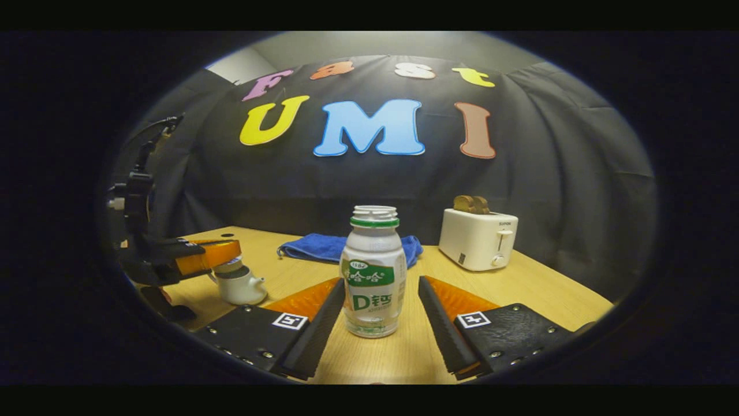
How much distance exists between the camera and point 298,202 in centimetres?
61.0

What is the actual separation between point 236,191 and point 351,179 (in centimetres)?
56.1

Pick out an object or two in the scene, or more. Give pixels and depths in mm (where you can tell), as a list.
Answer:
- lid [228,264]
- teapot [239,286]: 167 mm
- water bottle [373,271]

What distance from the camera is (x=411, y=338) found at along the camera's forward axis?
163 mm

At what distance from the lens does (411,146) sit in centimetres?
48.5

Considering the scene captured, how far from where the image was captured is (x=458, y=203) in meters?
0.427

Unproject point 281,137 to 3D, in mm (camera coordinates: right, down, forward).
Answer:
(-358, -386, 553)

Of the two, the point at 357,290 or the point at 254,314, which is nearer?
the point at 254,314

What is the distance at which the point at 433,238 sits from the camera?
0.556 meters

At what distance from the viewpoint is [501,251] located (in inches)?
12.35

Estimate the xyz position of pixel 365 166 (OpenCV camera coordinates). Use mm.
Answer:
(-15, -199, 532)

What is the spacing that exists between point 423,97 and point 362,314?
0.684 meters

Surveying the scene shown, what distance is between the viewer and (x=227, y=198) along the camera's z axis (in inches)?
23.55

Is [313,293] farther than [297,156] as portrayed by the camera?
No

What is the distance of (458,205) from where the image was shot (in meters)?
0.426

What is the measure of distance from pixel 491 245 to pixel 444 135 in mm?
401

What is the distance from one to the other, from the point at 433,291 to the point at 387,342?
0.120m
